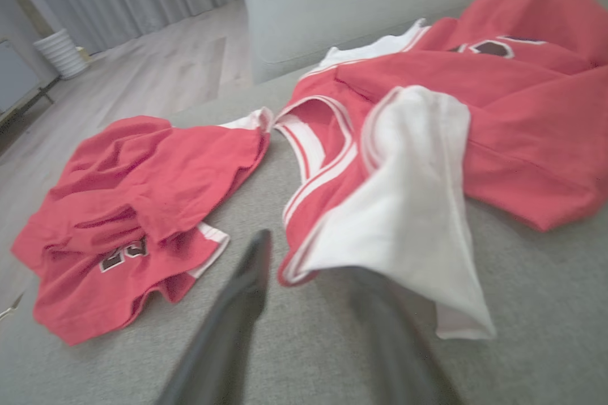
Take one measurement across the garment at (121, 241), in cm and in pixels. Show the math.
Actual size ≈ 19.5 cm
Edges: (58, 335), (198, 127)
Size in pixels = sqrt((198 - 58)^2 + (335 - 127)^2) = 251 px
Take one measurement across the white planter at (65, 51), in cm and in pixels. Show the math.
Actual size ≈ 26.7 cm
Edges: (50, 62), (75, 46)
Size in pixels = sqrt((75 - 50)^2 + (62 - 46)^2) = 30 px
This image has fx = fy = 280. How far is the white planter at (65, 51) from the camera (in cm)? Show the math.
Distance from the camera = focal length * actual size / size in pixels = 280 * 26.7 / 30 = 249.2 cm
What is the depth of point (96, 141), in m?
0.287
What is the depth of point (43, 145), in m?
1.537
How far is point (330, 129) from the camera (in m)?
0.228
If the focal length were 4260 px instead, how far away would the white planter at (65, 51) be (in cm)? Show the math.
Distance from the camera = focal length * actual size / size in pixels = 4260 * 26.7 / 30 = 3791.4 cm
